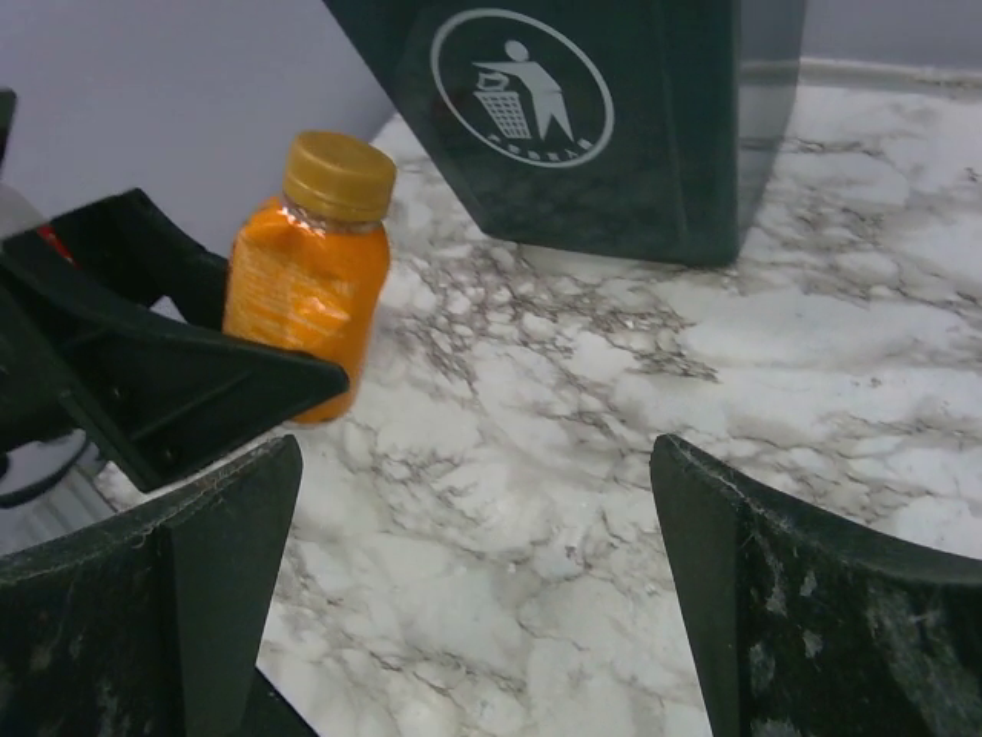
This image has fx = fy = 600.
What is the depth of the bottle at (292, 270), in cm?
22.4
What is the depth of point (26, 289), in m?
0.19
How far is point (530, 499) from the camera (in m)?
0.47
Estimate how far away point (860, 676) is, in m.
0.06
